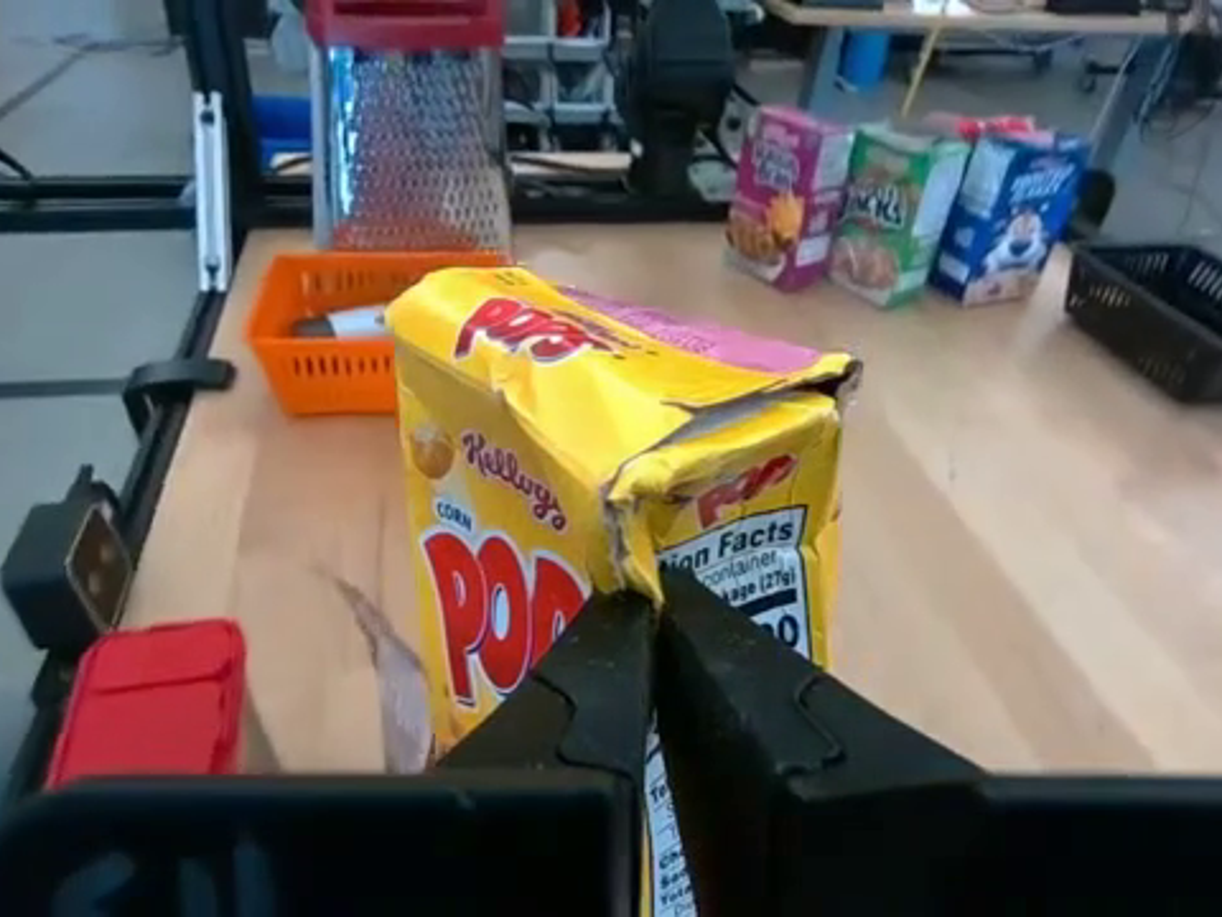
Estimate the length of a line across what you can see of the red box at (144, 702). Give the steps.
Real span ≈ 4.8 cm
Edges: (68, 709), (243, 694)
Apparent span = √((243 − 68)² + (709 − 694)²) = 176 px
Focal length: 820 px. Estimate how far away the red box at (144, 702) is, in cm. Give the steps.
Depth = focal length × real span / apparent span = 820 × 4.8 / 176 = 22.4 cm
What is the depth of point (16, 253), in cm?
251.6
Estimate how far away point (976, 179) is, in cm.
60.4
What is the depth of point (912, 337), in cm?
59.8
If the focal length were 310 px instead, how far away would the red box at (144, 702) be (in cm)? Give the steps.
Depth = focal length × real span / apparent span = 310 × 4.8 / 176 = 8.5 cm
